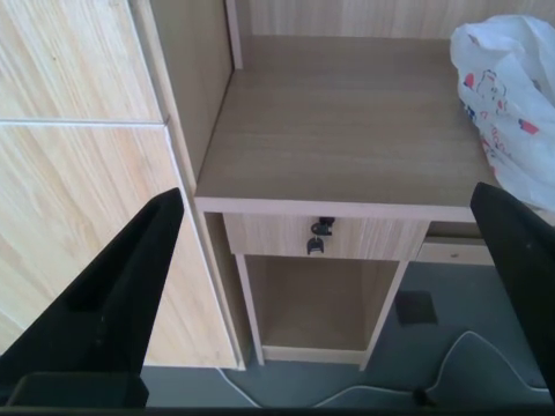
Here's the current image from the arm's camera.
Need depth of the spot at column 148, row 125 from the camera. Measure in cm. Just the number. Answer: 40.5
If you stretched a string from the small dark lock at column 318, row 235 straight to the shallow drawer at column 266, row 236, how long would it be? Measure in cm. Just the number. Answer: 7.6
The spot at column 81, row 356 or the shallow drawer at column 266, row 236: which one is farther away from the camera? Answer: shallow drawer at column 266, row 236
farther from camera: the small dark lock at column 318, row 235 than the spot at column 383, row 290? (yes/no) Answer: no
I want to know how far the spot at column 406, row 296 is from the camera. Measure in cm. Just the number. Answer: 112.3
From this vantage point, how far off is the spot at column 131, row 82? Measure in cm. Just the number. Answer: 36.9
